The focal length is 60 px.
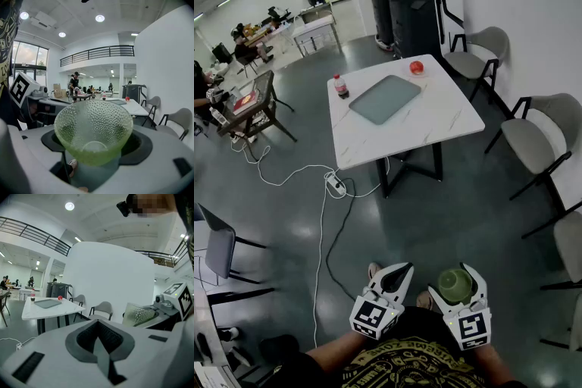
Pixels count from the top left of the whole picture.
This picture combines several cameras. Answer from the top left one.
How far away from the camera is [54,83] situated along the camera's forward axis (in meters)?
4.340

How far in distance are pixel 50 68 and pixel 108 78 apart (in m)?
6.024

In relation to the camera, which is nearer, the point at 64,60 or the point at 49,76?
the point at 49,76

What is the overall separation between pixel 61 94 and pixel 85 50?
14.837 feet

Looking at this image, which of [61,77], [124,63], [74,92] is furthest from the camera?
[61,77]

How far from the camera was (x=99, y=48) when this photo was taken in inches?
129.97

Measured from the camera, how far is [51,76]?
406.2cm

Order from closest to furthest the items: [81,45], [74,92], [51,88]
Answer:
[74,92] < [81,45] < [51,88]

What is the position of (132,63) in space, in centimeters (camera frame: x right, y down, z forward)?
(205.4, -193.3, 273.2)

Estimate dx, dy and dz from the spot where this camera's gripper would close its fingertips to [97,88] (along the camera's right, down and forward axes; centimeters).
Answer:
(13.4, -106.4, 695.7)

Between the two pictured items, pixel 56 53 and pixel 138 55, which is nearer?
pixel 138 55

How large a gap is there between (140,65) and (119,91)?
5.896ft

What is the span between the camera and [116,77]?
650.7 centimetres

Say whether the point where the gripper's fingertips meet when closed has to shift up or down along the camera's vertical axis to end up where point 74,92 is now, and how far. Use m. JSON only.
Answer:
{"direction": "up", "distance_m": 0.195}

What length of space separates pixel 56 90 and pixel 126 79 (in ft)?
26.408

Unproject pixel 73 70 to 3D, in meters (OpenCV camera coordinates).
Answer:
(-2.204, -2.476, 4.830)

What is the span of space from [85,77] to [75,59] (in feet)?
10.184

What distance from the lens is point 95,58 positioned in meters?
3.397

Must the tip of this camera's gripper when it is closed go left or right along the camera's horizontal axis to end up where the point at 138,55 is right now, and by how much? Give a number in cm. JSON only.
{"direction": "right", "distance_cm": 214.3}

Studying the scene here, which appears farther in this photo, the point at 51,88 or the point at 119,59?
the point at 51,88

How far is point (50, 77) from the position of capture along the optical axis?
3991 millimetres

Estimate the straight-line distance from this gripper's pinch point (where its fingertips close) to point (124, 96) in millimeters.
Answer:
2757

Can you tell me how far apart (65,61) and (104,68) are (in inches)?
141.55

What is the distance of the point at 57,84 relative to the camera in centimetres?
459.9

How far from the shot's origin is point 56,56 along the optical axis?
4.000m

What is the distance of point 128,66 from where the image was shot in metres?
3.416

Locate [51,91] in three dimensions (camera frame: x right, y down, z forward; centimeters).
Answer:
(-251.2, -32.2, 265.7)
